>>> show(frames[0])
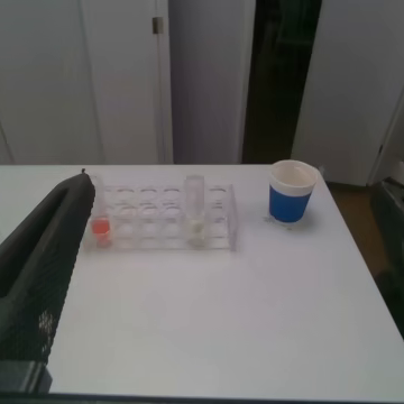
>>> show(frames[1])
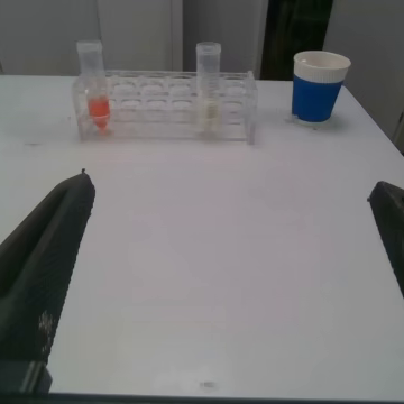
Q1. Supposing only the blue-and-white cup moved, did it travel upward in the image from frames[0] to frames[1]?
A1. yes

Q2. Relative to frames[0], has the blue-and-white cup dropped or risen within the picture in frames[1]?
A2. risen

